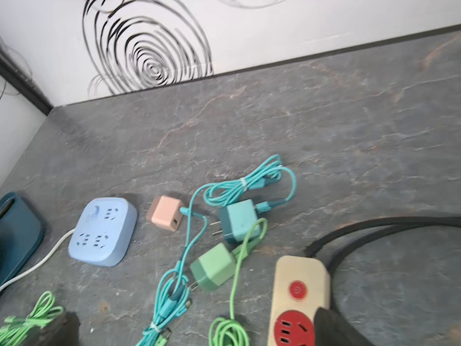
Is the blue square power strip at (103,236) still farther away than 40cm along the line the tool tip is pointing? Nope
Left/right offset of the blue square power strip at (103,236) with respect to the end effector, in centimeters? Left: 14.4cm
